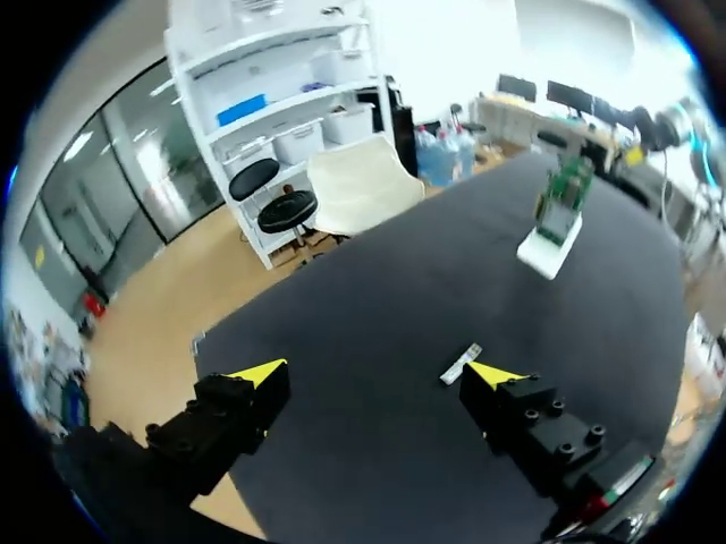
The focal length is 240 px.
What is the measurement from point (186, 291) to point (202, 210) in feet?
4.56

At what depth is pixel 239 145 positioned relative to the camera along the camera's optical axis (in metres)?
1.07

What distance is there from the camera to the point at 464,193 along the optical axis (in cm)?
48.7

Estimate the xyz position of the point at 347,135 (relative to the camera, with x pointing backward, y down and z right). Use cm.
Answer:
(-130.0, -88.7, -16.5)

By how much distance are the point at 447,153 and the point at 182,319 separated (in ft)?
8.17

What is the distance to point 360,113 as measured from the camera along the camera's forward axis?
1.24 metres

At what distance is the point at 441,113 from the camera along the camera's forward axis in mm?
2155

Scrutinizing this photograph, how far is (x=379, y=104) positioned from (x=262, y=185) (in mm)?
1049

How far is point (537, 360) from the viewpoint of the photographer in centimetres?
22.9

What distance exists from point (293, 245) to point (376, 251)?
1.44 metres

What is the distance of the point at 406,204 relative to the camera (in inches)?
44.96

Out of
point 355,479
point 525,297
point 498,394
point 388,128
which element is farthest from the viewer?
point 388,128

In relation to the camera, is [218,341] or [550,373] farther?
[218,341]

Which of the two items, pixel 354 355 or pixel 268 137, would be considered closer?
pixel 354 355

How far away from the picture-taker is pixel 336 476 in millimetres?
181

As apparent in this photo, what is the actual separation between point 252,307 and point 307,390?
0.575 feet

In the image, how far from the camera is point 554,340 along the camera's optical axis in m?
0.24

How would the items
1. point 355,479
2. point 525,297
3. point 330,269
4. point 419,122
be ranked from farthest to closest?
point 419,122 > point 330,269 > point 525,297 > point 355,479

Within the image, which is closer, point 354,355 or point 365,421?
point 365,421

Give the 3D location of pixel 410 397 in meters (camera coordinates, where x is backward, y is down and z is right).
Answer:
(-0.236, 0.132, 0.039)

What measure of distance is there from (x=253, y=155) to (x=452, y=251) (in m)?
1.17

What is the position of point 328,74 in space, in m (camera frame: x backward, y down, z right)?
(-1.036, -1.230, -0.276)

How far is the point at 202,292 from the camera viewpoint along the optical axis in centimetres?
151.3
